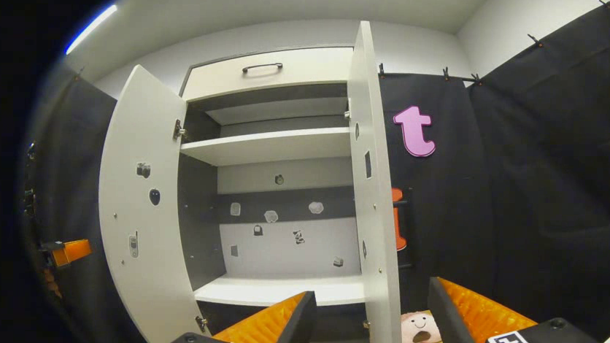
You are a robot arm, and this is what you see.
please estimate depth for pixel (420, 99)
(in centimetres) 104 centimetres or so.
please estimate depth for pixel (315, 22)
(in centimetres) 206 centimetres or so.
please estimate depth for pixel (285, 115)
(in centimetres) 84 centimetres or so.
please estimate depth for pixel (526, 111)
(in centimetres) 64 centimetres or so.
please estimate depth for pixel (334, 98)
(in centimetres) 69 centimetres or so.
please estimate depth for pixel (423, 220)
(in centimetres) 89 centimetres or so.
